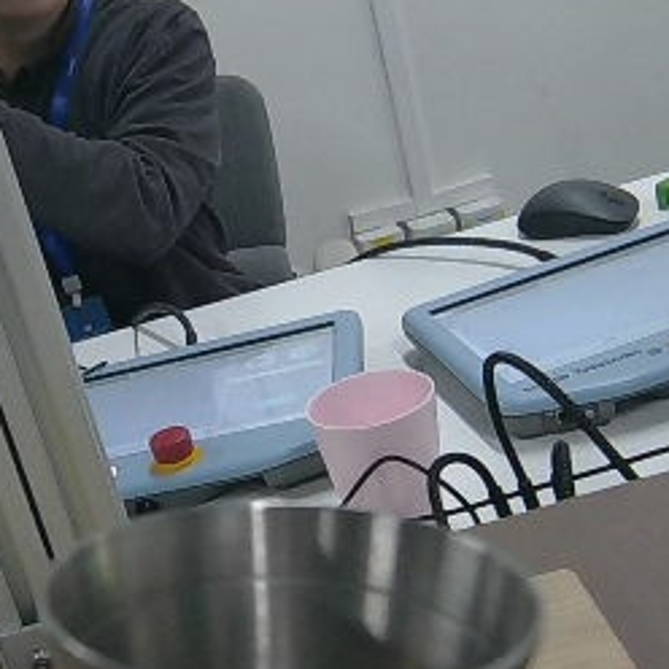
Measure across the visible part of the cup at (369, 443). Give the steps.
Physical size ≈ 6.8 cm
Endpoints: (316, 443), (438, 443)
Size in pixels = 438 − 316 = 122 px
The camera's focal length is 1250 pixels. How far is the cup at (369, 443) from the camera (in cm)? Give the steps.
Distance = focal length × physical size ÷ size in pixels = 1250 × 6.8 ÷ 122 = 69.7 cm
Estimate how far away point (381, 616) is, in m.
0.134
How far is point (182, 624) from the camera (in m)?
0.134
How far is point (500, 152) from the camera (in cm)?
245.0
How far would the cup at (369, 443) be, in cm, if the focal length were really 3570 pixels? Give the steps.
Distance = focal length × physical size ÷ size in pixels = 3570 × 6.8 ÷ 122 = 199.0 cm
